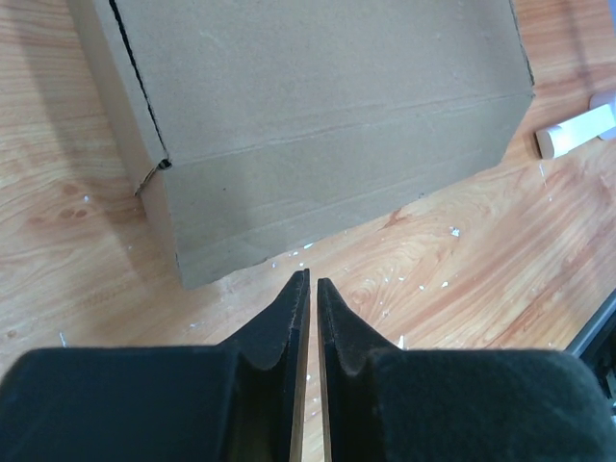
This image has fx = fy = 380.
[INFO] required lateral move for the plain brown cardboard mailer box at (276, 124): left
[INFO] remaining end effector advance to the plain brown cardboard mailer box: 47 millimeters
